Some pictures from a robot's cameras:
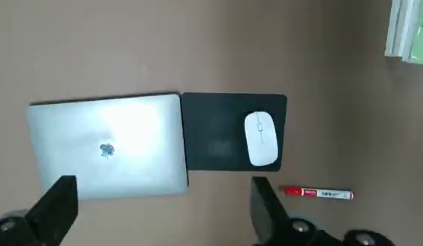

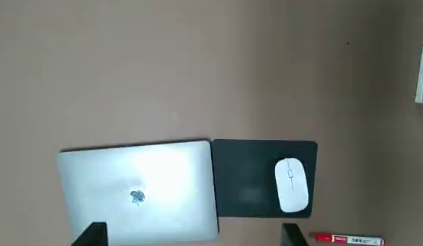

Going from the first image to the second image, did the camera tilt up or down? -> up
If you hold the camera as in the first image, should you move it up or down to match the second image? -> up
